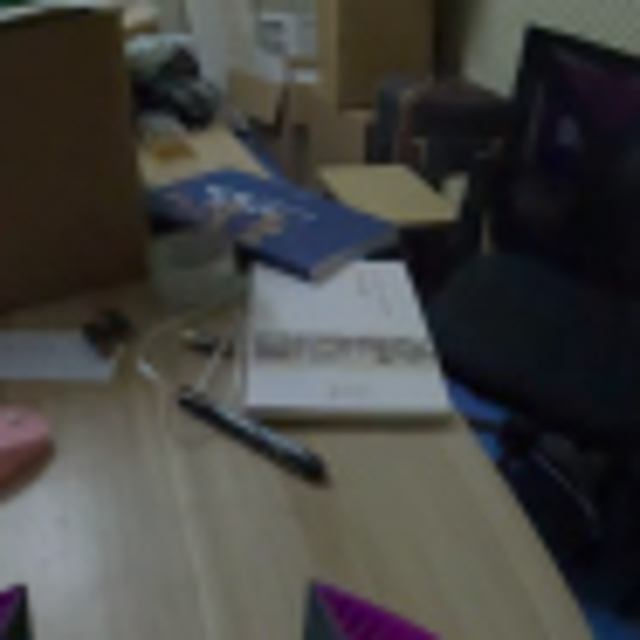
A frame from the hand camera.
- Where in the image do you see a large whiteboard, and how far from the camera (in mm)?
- I can't spot any large whiteboard.
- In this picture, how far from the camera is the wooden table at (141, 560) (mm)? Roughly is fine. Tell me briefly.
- I'd estimate 374 millimeters.
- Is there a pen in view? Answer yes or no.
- Yes.
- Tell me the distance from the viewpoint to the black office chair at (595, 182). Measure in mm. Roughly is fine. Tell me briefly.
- The black office chair at (595, 182) sits about 1251 millimeters away.
